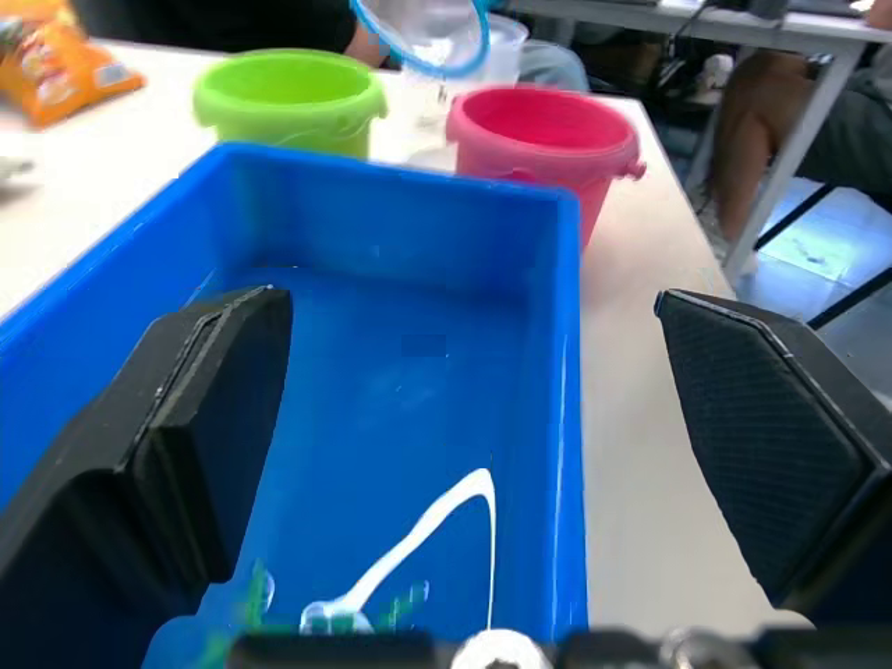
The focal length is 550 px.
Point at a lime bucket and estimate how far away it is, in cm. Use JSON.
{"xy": [237, 103], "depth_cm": 32.7}
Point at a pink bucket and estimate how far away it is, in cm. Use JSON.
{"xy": [580, 154], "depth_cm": 31.3}
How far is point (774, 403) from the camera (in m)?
0.068
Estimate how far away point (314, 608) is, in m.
0.191
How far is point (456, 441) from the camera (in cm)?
24.8
